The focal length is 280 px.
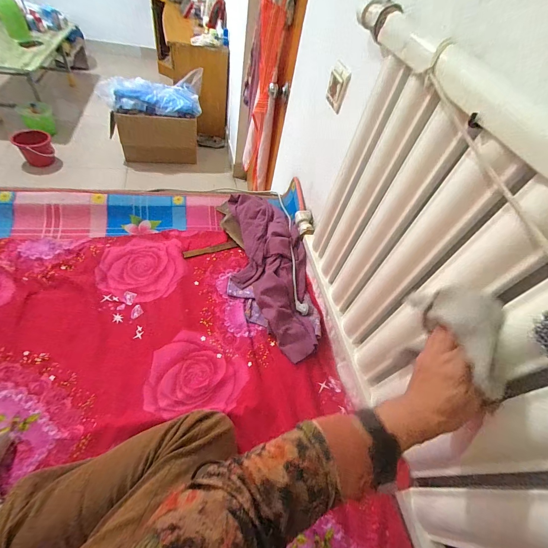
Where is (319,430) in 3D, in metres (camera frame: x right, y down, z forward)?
(0.051, 0.176, 0.318)

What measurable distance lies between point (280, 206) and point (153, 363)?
69.4cm

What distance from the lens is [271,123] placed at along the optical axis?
1.286 m

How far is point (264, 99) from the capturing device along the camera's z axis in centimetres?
125.8

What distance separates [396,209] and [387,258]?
3.44 inches

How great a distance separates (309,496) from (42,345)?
0.689 metres

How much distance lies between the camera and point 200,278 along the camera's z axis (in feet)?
2.773

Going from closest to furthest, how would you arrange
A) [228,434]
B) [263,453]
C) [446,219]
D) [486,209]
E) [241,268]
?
[263,453] → [486,209] → [446,219] → [228,434] → [241,268]

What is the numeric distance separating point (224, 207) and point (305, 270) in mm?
379

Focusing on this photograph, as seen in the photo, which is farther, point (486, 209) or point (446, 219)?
point (446, 219)

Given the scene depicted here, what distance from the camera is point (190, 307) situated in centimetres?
77.7

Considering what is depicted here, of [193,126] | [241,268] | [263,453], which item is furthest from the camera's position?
[193,126]

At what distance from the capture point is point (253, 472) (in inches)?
10.97

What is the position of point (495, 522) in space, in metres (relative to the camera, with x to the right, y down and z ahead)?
(0.271, 0.304, 0.346)

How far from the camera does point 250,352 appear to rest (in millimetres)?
728

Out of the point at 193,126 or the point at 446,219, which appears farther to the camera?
the point at 193,126

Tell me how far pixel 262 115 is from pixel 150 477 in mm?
1369

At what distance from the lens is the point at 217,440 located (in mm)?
512

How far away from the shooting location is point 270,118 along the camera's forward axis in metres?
1.277

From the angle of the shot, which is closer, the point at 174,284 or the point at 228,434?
the point at 228,434

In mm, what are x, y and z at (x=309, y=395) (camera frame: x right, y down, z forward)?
(87, 293, 680)

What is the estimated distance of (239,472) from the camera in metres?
0.275

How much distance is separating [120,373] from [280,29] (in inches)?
51.05
